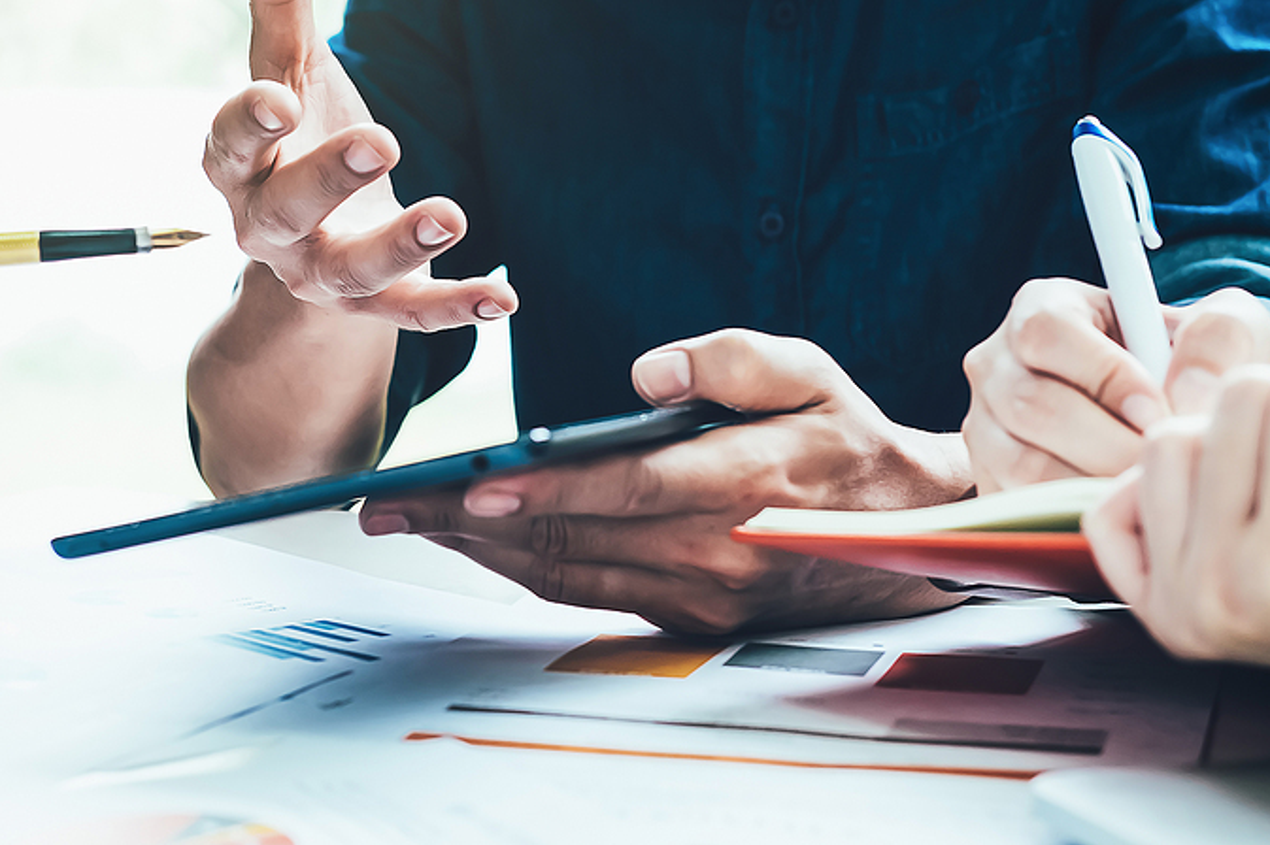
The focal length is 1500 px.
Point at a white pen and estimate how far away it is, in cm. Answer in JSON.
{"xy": [1123, 238], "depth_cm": 50.5}
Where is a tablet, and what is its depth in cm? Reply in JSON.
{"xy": [414, 476], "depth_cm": 42.0}
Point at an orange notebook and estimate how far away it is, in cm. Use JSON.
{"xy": [957, 536], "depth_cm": 38.4}
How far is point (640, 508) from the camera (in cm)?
49.5
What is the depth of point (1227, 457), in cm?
34.5
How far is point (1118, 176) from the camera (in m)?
0.51
